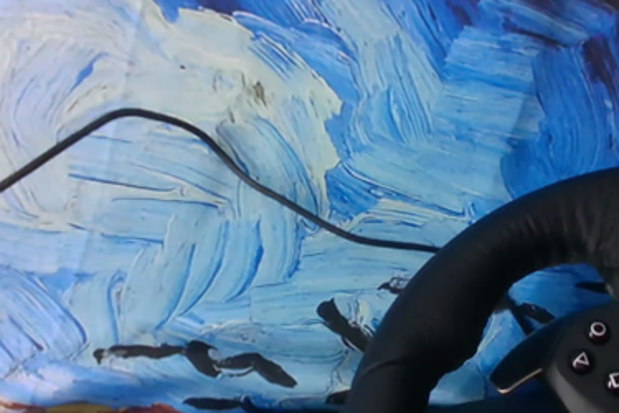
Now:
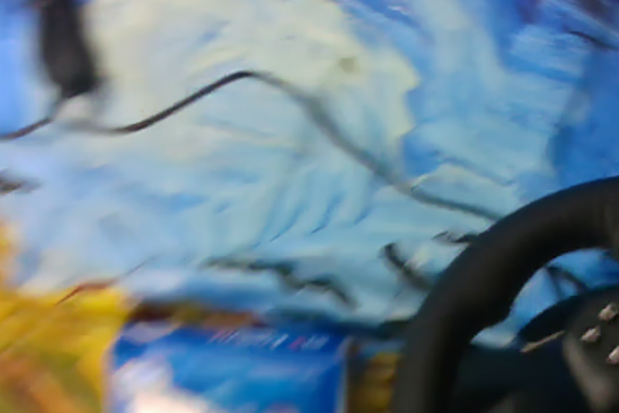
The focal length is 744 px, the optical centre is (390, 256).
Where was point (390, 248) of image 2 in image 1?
[328, 306]
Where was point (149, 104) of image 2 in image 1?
[15, 165]
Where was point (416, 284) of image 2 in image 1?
[363, 345]
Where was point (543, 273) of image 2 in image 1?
[516, 317]
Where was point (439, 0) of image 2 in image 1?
[359, 7]
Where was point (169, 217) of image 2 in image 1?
[50, 300]
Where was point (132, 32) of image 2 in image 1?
out of view
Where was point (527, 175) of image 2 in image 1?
[481, 202]
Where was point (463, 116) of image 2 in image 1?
[400, 140]
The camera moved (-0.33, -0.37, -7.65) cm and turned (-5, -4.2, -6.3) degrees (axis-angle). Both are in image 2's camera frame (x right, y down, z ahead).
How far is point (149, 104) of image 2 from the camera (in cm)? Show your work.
In image 1: (15, 165)
Lens distortion: small
Corrected for the turn = (15, 165) rotated by (5, 4.2, 6.3) degrees = (91, 65)
Disparity in x = 91 − 149 = -58 px
Pixels from centre = 91 − 390 = -299 px
Depth = (focal length × move right − pixels from centre × move ahead) / disparity = (744 × (-0.33) − (-299) × (-7.65)) / (-58) = (-245.52 − 2287.35) / (-58) = -2532.87 / (-58) = 43.7 cm
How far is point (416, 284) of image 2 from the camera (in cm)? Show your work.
In image 1: (363, 345)
Lens distortion: small
Corrected for the turn = (363, 345) rotated by (5, 4.2, 6.3) degrees = (411, 279)
Disparity in x = 411 − 416 = -5 px, too small to triangulate
Estimated depth ≈ 45.3 cm
